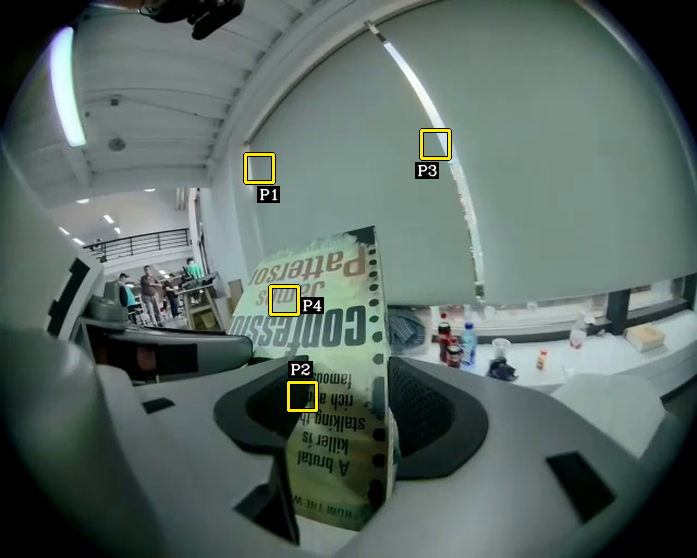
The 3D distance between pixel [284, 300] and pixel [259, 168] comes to 185.5 centimeters.
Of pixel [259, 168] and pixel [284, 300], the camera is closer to pixel [284, 300].
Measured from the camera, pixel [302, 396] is 9.6 centimeters away.
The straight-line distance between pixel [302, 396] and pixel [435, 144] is 88.9 centimeters.
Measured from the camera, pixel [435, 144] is 54.1 centimeters away.
